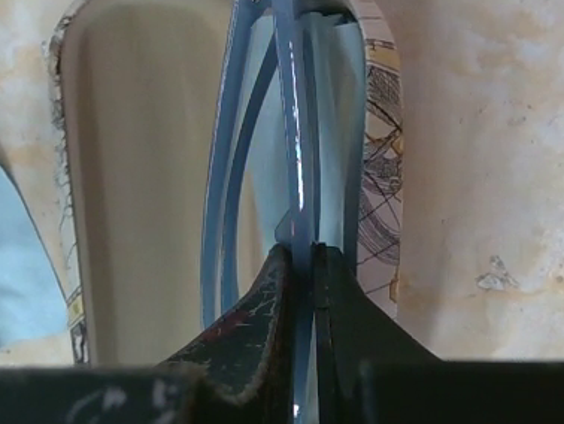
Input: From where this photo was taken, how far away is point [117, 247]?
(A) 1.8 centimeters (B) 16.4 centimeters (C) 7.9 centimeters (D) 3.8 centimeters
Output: B
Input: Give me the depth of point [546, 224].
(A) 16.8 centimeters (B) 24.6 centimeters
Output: A
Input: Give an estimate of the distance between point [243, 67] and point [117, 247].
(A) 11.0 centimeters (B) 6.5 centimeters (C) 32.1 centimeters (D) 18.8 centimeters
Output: B
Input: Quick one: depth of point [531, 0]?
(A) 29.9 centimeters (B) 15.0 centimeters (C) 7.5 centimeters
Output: B
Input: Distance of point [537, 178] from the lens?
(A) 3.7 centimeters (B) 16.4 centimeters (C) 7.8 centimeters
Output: B
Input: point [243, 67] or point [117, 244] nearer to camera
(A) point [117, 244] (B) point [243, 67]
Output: B
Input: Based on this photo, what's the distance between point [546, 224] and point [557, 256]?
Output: 1.0 centimeters
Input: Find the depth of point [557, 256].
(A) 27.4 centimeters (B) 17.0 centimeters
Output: B
